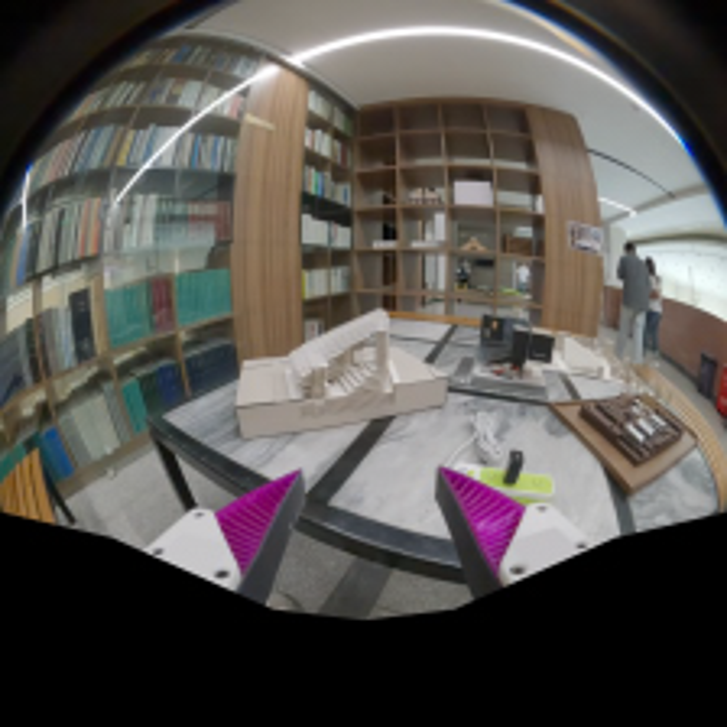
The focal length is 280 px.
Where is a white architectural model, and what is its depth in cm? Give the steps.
Pixel: (345, 374)
Edge pixels: (329, 332), (347, 422)
Size in the image = sqrt((347 - 329)**2 + (422 - 332)**2) = 92 px
Real size ~ 22.6 cm
Depth = focal length * real size / size in the image = 280 * 22.6 / 92 = 68.8 cm
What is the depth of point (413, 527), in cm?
38.1
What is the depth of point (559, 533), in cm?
6.8
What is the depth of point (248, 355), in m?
1.955
